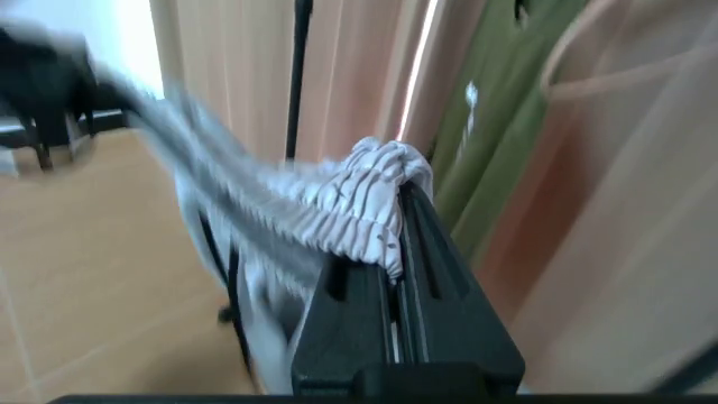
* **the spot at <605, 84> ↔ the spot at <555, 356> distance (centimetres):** 54.5
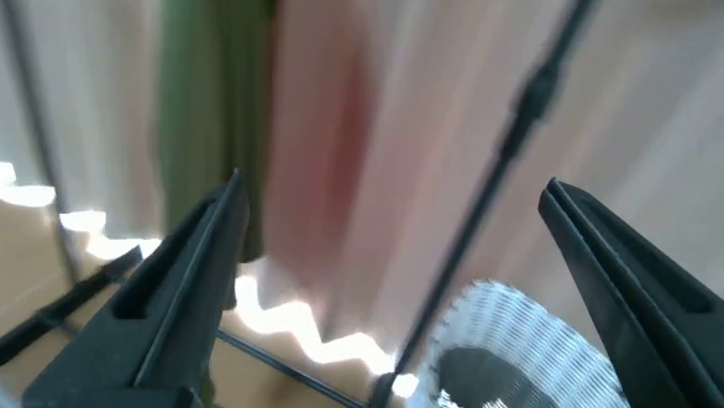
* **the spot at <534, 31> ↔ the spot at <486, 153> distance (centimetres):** 19.1
